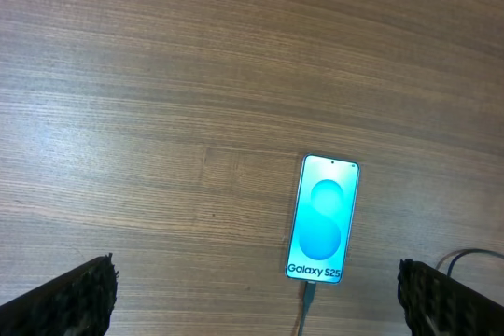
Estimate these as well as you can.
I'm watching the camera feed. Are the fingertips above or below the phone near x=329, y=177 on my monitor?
below
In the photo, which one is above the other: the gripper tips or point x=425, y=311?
the gripper tips
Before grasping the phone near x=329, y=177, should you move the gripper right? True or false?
true
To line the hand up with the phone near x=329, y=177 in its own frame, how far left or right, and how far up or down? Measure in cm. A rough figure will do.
right by 8 cm, down by 9 cm
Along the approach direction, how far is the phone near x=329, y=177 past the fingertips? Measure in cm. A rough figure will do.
24 cm
